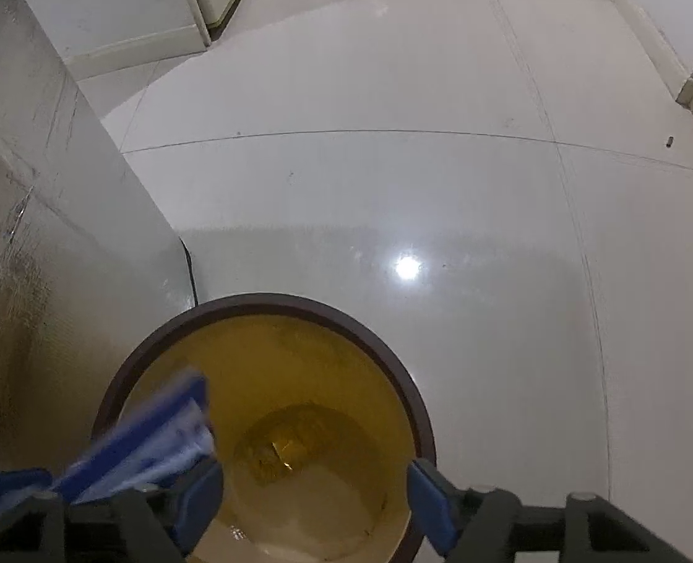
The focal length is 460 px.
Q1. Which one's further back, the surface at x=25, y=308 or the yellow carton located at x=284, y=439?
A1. The yellow carton located at x=284, y=439, by depth.

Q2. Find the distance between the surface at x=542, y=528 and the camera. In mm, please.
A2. 75 millimetres or so.

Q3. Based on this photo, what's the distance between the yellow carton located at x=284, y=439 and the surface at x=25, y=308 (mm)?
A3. About 331 millimetres, straight-line.

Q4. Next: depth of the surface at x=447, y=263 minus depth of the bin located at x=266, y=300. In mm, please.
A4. By about 303 millimetres.

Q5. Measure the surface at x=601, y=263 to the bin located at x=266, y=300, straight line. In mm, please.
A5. About 526 millimetres, straight-line.

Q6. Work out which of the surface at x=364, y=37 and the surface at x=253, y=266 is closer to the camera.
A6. That's the surface at x=253, y=266.

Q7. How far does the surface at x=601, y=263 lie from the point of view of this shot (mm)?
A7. That's 615 millimetres.

